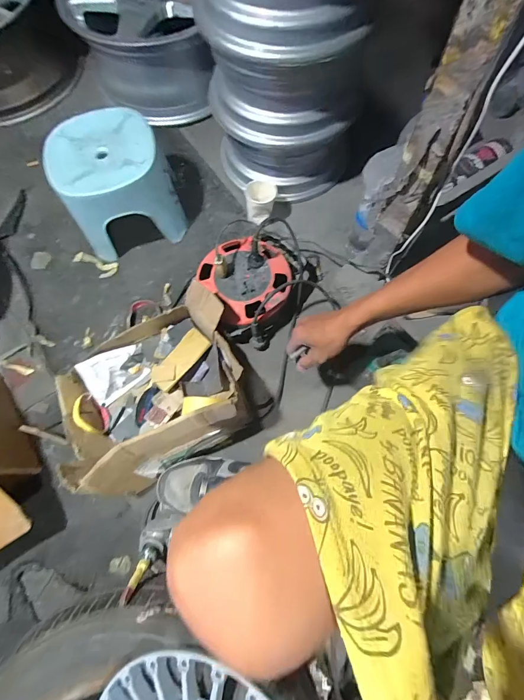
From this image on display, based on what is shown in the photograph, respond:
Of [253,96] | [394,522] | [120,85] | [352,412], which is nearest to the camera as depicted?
[394,522]

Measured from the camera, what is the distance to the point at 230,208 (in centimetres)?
87.0

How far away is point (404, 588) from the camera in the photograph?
0.552ft

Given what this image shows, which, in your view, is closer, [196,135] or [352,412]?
[352,412]

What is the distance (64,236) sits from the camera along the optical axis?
0.873 metres

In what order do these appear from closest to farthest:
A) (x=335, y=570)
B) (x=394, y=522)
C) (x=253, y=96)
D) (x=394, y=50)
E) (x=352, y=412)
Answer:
(x=335, y=570) < (x=394, y=522) < (x=352, y=412) < (x=253, y=96) < (x=394, y=50)

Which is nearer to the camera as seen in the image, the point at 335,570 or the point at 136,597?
the point at 335,570

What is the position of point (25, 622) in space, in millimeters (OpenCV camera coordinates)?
(-440, 505, 613)

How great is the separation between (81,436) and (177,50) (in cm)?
92.4

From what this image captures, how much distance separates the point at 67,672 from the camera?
43.9 centimetres

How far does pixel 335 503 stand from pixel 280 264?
586 mm

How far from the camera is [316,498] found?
7.42 inches

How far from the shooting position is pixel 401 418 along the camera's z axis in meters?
0.259

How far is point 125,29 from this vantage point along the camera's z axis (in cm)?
88.1

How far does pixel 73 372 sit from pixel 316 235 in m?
0.637

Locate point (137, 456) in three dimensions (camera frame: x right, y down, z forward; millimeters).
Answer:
(-215, 184, 569)

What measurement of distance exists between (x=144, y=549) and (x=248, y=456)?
9.18 inches

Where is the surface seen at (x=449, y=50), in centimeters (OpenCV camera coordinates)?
(18.3, -29.2, 32.2)

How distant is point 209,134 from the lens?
97.6 centimetres

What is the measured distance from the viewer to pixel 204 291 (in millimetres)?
627

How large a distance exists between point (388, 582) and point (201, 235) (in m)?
0.819

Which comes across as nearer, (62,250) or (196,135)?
(62,250)

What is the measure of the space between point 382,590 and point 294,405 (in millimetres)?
528
